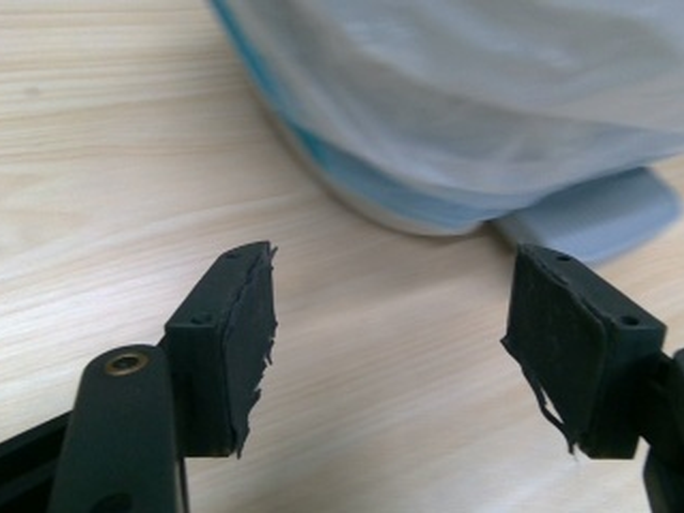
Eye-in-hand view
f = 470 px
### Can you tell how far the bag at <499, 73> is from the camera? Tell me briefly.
The camera is 4.3 inches from the bag at <499, 73>.

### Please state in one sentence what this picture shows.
The picture shows two black gripper fingers over a pale wood-grain surface, with an object covered in translucent plastic and a grey-blue piece protruding from beneath it.

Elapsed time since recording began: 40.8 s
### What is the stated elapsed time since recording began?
The stated elapsed time is 40.8 s.

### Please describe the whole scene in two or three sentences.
Two dark gripper fingers with ragged, worn pads extend into view above a light wood-grain surface. Beyond them is a blurred object with a curved edge and a band of blue, covered by translucent whitish plastic. A grey-blue piece with a rounded end protrudes from beneath the plastic on the right.

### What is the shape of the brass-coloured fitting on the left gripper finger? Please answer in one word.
Round

